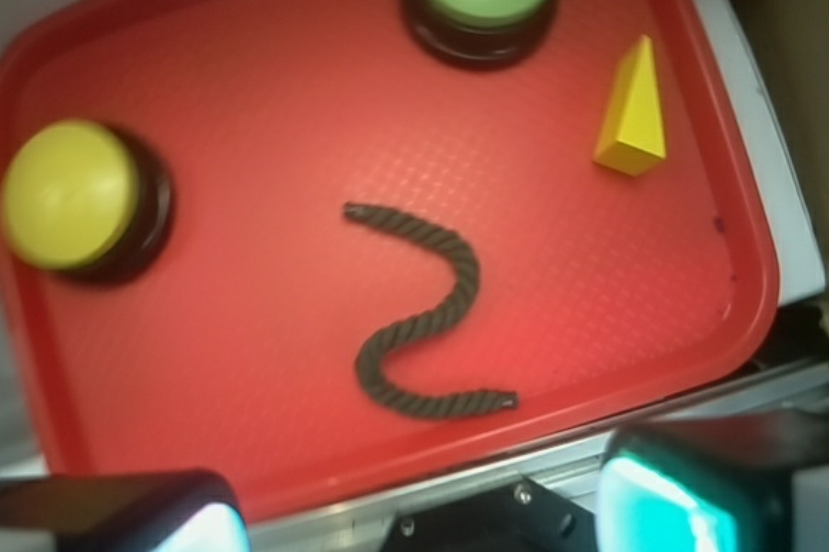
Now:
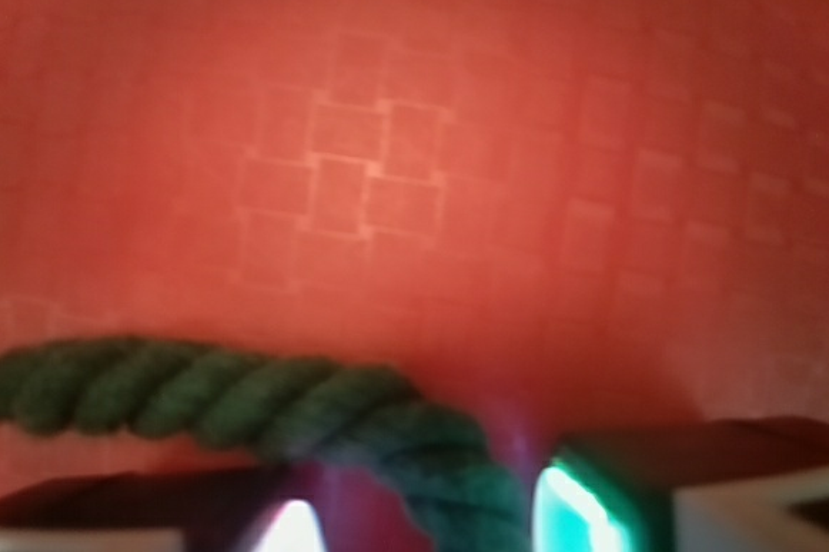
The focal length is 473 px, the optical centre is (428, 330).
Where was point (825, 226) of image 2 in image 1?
[576, 238]
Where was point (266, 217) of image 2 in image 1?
[441, 187]
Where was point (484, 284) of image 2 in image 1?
[486, 221]
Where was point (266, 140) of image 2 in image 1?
[447, 169]
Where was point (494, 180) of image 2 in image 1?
[497, 198]
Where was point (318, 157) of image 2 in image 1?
[458, 178]
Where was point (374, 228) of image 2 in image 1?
[465, 199]
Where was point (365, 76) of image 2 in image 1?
[476, 164]
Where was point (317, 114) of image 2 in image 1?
[461, 168]
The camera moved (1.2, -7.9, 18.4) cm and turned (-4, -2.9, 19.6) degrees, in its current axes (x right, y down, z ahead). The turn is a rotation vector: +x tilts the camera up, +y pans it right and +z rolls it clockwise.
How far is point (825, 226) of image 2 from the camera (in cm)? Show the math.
Match in image 1: (576, 238)
Lens distortion: too large to triangulate
Depth ≈ 6.3 cm
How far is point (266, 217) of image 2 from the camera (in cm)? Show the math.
Match in image 1: (441, 187)
Lens distortion: small
With the camera's turn undone = (441, 187) rotated by (4, 2.9, -19.6) degrees = (409, 151)
Disparity in x = 409 - 266 = 143 px
Pixels from centre = 409 - 428 = -19 px
Depth = (focal length · move right - pixels from centre · move ahead) / disparity = (473 · 1.2 - (-19) · 18.4) / 143 = (567.6 - (-349.6)) / 143 = 917.2 / 143 = 6.4 cm
